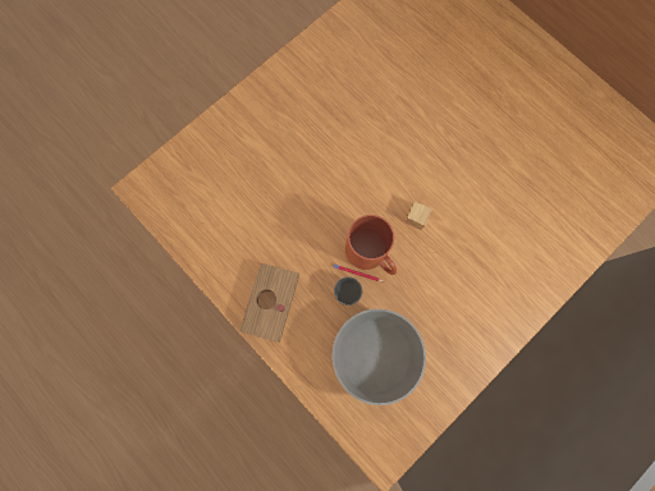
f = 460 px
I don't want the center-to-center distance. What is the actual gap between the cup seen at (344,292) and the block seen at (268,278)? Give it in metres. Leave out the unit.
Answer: 0.076
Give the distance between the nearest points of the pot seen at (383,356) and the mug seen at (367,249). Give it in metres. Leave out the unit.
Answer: 0.070
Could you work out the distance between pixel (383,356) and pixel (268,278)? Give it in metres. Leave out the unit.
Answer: 0.276
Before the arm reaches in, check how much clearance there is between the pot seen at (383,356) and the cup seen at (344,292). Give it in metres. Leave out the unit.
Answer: 0.024
